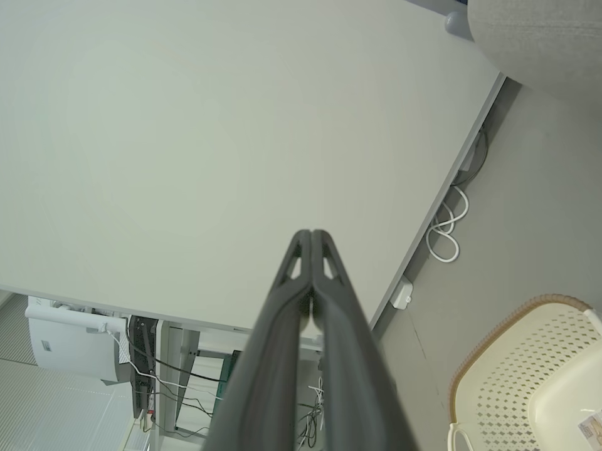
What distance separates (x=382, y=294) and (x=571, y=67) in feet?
2.622

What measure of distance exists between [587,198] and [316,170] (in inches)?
20.46

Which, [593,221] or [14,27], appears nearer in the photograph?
[593,221]

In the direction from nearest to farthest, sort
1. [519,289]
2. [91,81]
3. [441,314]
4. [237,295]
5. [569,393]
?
[569,393] → [519,289] → [91,81] → [441,314] → [237,295]

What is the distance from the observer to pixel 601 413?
0.378 meters

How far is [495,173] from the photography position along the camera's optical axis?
0.694 metres

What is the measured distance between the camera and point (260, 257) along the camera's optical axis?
0.863 metres

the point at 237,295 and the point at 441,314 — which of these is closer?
the point at 441,314

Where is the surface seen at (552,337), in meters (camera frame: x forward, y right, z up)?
(0.407, 0.355, -0.160)

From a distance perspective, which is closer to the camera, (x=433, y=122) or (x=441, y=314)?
(x=433, y=122)

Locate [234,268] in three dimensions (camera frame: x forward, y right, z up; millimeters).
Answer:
(882, -190, -122)

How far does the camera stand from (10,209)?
0.773 m

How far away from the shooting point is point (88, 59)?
607mm

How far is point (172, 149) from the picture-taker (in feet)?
2.312

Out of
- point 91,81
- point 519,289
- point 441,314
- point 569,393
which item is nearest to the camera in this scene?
point 569,393

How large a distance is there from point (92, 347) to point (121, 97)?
99.6 centimetres

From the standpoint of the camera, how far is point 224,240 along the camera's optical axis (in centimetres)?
83.2

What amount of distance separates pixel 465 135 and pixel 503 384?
0.528 m

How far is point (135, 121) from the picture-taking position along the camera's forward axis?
0.671 metres

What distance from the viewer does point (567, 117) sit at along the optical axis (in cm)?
53.5

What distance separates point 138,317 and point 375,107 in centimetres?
98.7

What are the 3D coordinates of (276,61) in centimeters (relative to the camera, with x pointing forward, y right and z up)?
(61.6, -4.9, 33.4)

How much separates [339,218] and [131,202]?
524mm
